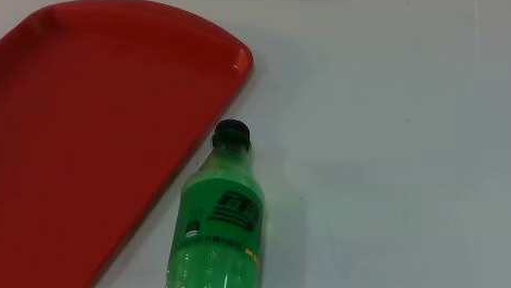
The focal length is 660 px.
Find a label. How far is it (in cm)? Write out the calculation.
Pixel: (219, 212)
Edge pixels: (178, 214), (262, 225)
Apparent size = √((262 − 178)² + (225 − 214)²) = 85 px
True size ≈ 5.8 cm
Distance = focal length × true size ÷ apparent size = 660 × 5.8 ÷ 85 = 45.0 cm
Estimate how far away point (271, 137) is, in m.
0.582
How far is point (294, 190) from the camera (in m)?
0.540
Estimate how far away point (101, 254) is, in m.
0.495
